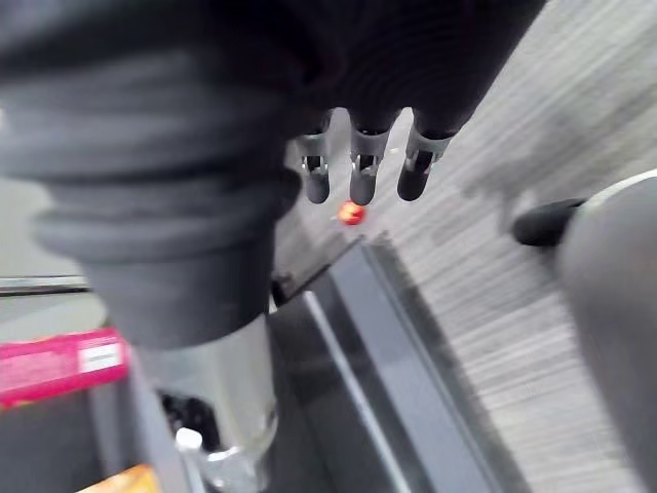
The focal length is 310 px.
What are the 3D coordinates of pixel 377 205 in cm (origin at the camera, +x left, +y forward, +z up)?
(-13.0, 72.0, 12.2)

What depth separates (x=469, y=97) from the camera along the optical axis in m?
0.083

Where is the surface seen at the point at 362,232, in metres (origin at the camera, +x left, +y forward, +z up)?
(-0.100, 0.742, 0.062)

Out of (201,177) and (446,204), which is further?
(446,204)

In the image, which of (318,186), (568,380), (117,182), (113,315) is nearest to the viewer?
(117,182)

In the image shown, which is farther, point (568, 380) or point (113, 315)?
point (568, 380)

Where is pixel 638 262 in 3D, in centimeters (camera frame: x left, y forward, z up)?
(-17.4, 16.8, -0.2)

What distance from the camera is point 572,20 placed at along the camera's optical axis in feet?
1.619

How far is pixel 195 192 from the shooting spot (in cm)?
7.1

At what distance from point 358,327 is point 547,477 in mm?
413

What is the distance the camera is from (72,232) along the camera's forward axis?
0.240 ft

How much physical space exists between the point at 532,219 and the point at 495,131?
0.588 ft

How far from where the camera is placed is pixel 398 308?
0.542 meters

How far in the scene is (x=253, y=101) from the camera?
0.055 m

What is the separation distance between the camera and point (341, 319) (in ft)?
2.028

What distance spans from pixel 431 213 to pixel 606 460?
1.648 feet

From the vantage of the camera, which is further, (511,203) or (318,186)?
(511,203)

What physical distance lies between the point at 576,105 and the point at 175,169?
0.659 meters

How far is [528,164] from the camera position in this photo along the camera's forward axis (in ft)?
1.773

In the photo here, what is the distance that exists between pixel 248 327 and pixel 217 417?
0.151 feet

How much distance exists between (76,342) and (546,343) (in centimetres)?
71.0

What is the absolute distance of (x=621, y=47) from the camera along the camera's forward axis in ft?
1.502

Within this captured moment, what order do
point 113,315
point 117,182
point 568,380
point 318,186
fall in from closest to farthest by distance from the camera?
point 117,182 → point 113,315 → point 318,186 → point 568,380
